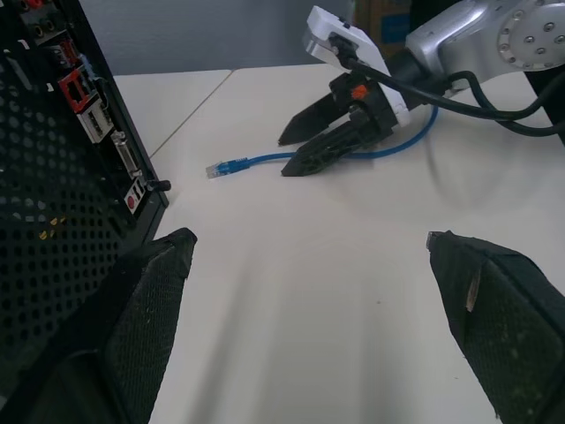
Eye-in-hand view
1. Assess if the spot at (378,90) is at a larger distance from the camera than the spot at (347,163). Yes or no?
No.
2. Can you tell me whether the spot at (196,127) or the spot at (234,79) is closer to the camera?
The closer one is the spot at (196,127).
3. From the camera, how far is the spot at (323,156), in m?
About 0.288 m.
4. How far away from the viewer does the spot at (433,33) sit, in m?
Roughly 0.259 m from the viewpoint.
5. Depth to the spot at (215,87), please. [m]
I'd say 0.485 m.
